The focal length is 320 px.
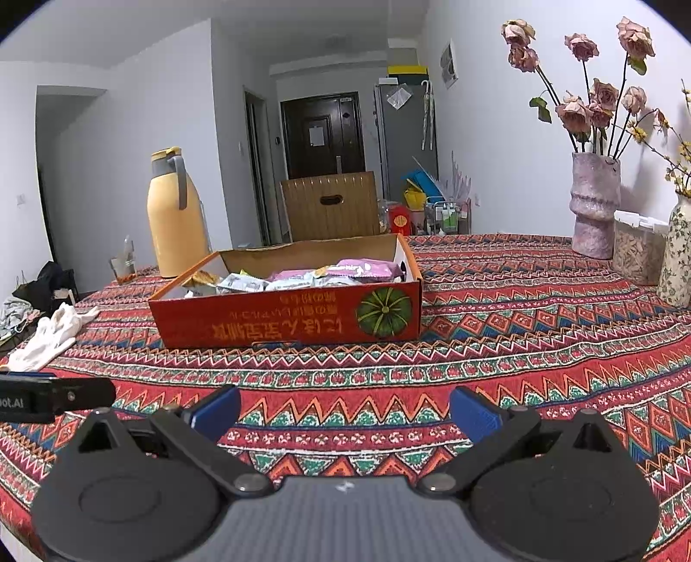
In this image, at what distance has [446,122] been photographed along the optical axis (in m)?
2.233

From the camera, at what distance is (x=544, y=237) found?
714 mm

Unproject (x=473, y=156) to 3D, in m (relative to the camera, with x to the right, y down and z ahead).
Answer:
(0.799, -0.981, 1.748)

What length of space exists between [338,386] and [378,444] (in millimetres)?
80

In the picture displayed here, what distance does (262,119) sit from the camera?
11.731 ft

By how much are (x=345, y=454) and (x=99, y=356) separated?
15.42 inches

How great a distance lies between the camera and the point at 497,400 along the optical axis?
0.786ft

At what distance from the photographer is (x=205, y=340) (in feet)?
1.189

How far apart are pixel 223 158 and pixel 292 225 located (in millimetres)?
1937

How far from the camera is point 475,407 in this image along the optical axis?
106mm

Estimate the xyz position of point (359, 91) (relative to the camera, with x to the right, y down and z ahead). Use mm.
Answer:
(181, -3256, 3959)

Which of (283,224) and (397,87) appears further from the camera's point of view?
(283,224)

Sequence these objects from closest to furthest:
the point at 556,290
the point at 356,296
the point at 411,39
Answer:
the point at 356,296, the point at 556,290, the point at 411,39

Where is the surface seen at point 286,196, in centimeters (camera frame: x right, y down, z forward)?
(-24.6, -46.5, 123.0)

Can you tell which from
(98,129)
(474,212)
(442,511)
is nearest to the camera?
(442,511)

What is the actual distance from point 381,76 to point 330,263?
4.740 m

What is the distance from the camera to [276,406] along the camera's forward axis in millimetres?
269

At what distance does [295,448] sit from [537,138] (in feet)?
4.302

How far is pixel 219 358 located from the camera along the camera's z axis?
348 millimetres

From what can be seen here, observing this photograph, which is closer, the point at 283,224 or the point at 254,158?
the point at 254,158

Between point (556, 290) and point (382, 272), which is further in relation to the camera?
point (556, 290)

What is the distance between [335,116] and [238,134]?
1.953m

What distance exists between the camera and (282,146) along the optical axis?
434.3 cm
